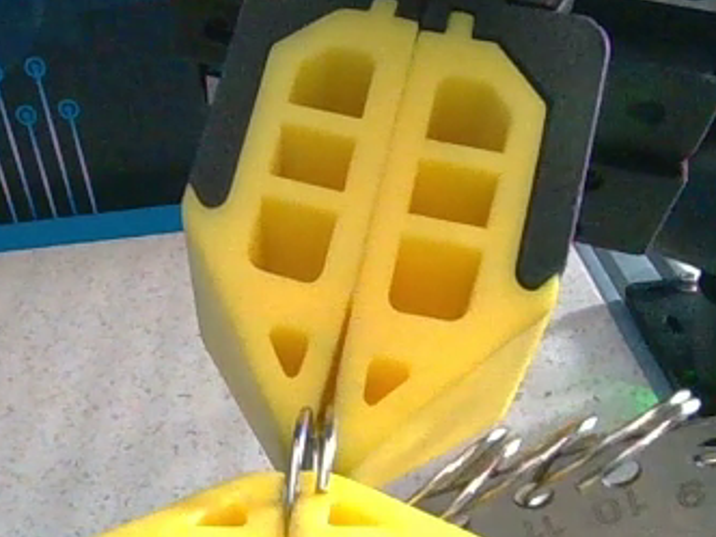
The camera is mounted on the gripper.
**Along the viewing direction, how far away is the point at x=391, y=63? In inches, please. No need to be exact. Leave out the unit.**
5

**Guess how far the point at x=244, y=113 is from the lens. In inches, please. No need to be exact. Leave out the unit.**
5

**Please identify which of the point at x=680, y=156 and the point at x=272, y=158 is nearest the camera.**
point at x=272, y=158

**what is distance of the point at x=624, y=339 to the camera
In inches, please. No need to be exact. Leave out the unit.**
19

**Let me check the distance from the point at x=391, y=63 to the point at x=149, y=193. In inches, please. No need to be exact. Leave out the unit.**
24

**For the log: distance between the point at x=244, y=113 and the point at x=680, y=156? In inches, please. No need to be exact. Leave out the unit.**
3

